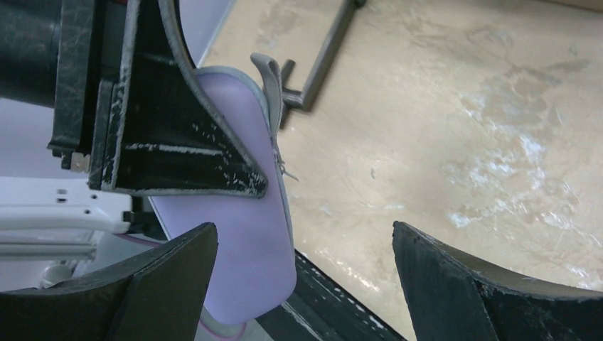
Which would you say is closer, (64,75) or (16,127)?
(64,75)

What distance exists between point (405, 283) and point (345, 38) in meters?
0.409

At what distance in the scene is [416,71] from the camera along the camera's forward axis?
1.272 feet

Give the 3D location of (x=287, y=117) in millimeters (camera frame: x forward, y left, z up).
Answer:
(478, 30, 88)

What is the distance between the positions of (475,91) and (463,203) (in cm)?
12.8

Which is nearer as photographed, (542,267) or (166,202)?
(166,202)

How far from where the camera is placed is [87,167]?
0.434 ft

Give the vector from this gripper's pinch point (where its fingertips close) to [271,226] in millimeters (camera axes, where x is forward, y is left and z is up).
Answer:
(54, 21, -8)

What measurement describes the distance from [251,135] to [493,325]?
138 mm

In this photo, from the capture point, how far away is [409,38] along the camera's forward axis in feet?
1.317

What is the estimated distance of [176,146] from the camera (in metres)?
0.146

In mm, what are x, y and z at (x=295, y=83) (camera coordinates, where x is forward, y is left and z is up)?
(483, 18, 143)

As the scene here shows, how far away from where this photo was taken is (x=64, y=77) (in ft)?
0.393

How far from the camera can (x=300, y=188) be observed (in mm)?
440

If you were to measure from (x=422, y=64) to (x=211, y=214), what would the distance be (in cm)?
32.8

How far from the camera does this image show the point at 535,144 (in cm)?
30.8

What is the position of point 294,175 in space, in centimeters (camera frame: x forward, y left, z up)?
(45.0, 1.8, -0.2)

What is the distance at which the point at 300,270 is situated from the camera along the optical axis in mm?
411

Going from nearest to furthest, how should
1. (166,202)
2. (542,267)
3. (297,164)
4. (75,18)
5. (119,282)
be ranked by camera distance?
1. (119,282)
2. (75,18)
3. (166,202)
4. (542,267)
5. (297,164)

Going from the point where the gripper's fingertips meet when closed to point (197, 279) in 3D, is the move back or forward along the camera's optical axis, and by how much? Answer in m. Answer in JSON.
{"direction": "back", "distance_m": 0.027}

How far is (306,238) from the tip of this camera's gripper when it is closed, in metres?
0.277

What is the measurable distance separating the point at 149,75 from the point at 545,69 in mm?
372

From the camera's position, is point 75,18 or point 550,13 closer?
point 75,18

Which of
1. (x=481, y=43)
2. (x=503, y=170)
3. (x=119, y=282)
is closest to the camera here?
(x=119, y=282)

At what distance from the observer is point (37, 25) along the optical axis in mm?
121

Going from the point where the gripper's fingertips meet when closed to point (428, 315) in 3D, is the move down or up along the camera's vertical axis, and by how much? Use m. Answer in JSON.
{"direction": "down", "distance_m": 0.021}

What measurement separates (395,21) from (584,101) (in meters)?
0.237
